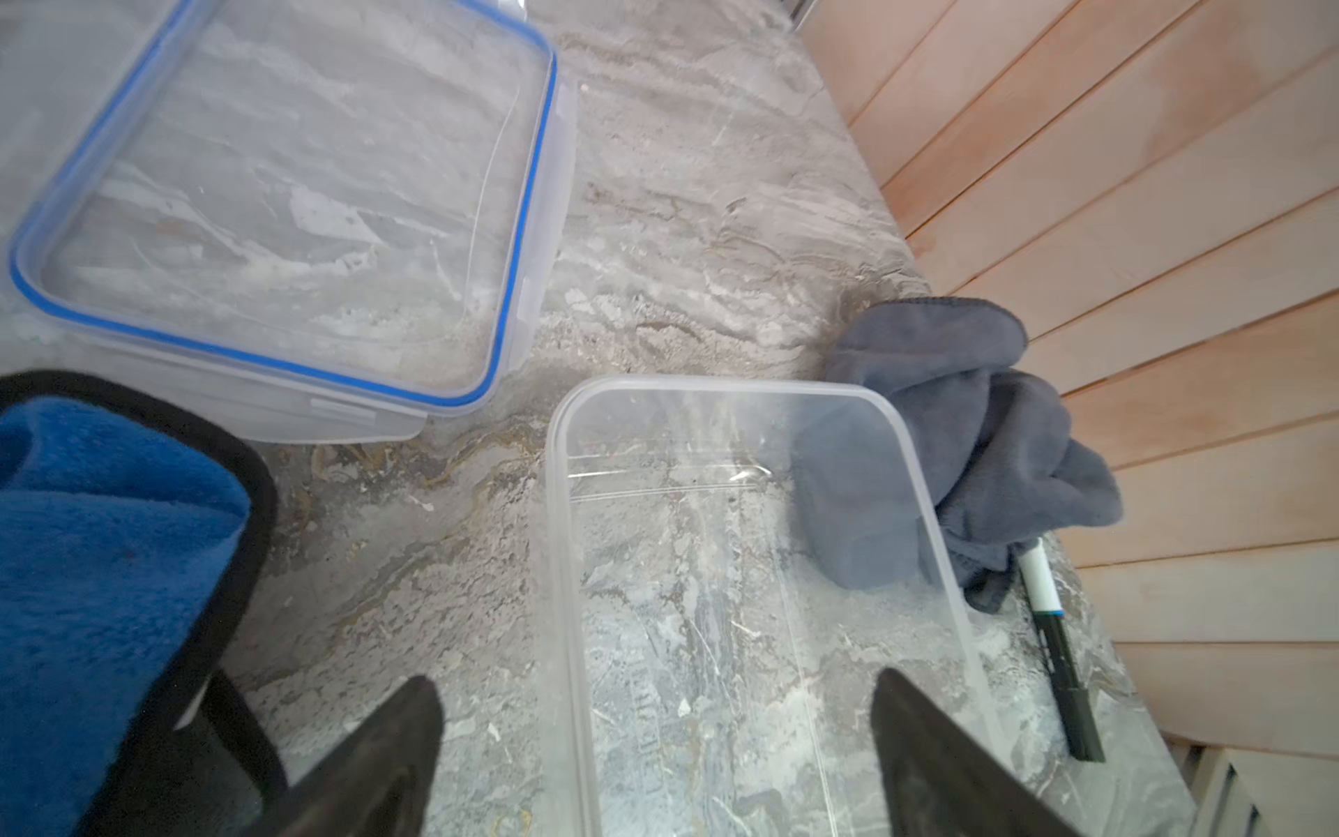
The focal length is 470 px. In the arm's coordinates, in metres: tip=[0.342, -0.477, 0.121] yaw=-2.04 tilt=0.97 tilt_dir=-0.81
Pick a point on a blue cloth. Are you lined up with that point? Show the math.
Blue cloth: at (123, 513)
Where the gripper would land, going straight down: (541, 674)
Gap right in the picture ≈ -0.116 m
Gap up in the picture ≈ 0.036 m
Picture right, in the arm's axes = (cos(yaw), sin(yaw)) = (cos(-2.04), sin(-2.04)) = (-0.452, -0.892)
Picture up, in the arm's axes = (-sin(yaw), cos(yaw)) = (0.892, -0.452)
Move = gap right × picture right + gap up × picture up = -0.116 × (-0.452, -0.892) + 0.036 × (0.892, -0.452) = (0.085, 0.087) m
Goal = tip + move = (0.342, -0.477) + (0.085, 0.087) = (0.427, -0.390) m
Length of the move = √(0.085² + 0.087²) = 0.122 m
Lined up (within 0.02 m)? 0.122 ≥ 0.02, so no
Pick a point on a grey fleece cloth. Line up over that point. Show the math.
Grey fleece cloth: at (1015, 480)
Where the gripper would land, going straight down: (541, 674)
Gap right in the picture ≈ 0.208 m
Gap up in the picture ≈ 0.079 m
Picture right, in the arm's axes = (cos(yaw), sin(yaw)) = (cos(-2.04), sin(-2.04)) = (-0.452, -0.892)
Picture up, in the arm's axes = (-sin(yaw), cos(yaw)) = (0.892, -0.452)
Move = gap right × picture right + gap up × picture up = 0.208 × (-0.452, -0.892) + 0.079 × (0.892, -0.452) = (-0.024, -0.221) m
Goal = tip + move = (0.342, -0.477) + (-0.024, -0.221) = (0.318, -0.698) m
Length of the move = √((-0.024)² + (-0.221)²) = 0.222 m
Lined up before moving (within 0.02 m)? 0.222 ≥ 0.02, so no
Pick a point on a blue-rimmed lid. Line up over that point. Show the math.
Blue-rimmed lid: at (281, 216)
Where the gripper would land, going straight down: (541, 674)
Gap right in the picture ≈ -0.123 m
Gap up in the picture ≈ 0.157 m
Picture right, in the arm's axes = (cos(yaw), sin(yaw)) = (cos(-2.04), sin(-2.04)) = (-0.452, -0.892)
Picture up, in the arm's axes = (-sin(yaw), cos(yaw)) = (0.892, -0.452)
Move = gap right × picture right + gap up × picture up = -0.123 × (-0.452, -0.892) + 0.157 × (0.892, -0.452) = (0.196, 0.039) m
Goal = tip + move = (0.342, -0.477) + (0.196, 0.039) = (0.538, -0.438) m
Length of the move = √(0.196² + 0.039²) = 0.200 m
Lined up before moving (within 0.02 m)? 0.200 ≥ 0.02, so no
